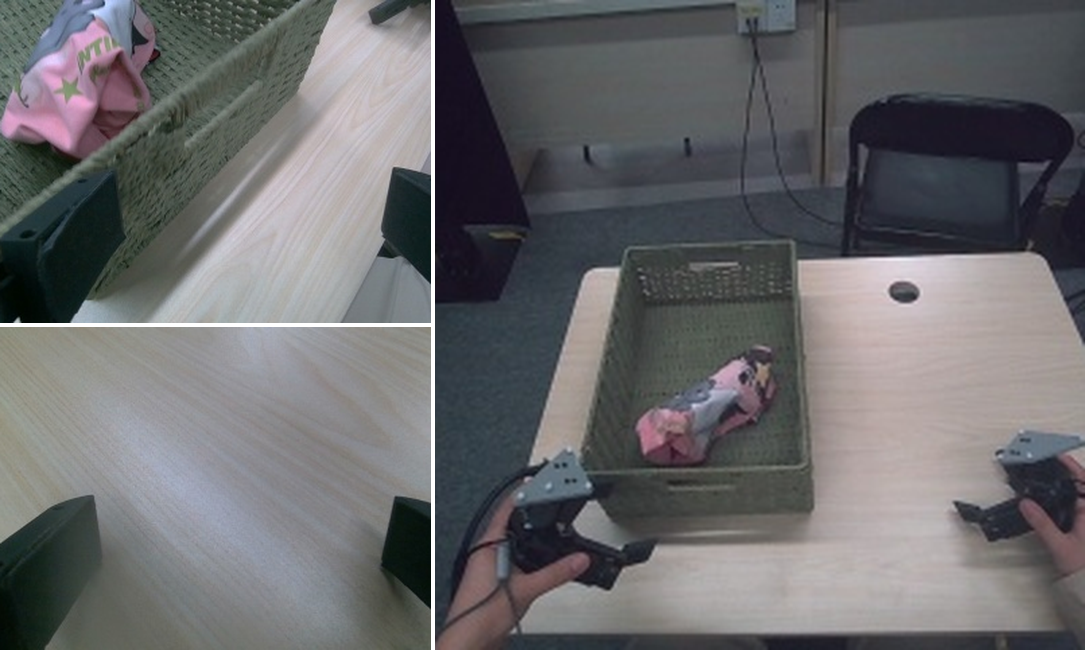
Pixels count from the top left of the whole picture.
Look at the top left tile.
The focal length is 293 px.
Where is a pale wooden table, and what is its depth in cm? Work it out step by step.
Position in the image: (314, 175)
Endpoints: (245, 150), (374, 257)
Span in pixels = √((374 − 245)² + (257 − 150)²) = 168 px
True span ≈ 13.4 cm
Depth = focal length × true span ÷ span in pixels = 293 × 13.4 ÷ 168 = 23.4 cm
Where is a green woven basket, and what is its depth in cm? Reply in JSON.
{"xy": [221, 114], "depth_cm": 18.3}
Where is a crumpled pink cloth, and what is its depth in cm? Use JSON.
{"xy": [82, 81], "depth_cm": 17.0}
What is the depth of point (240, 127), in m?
0.225
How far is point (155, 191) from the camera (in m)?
0.168
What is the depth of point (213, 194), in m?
0.236
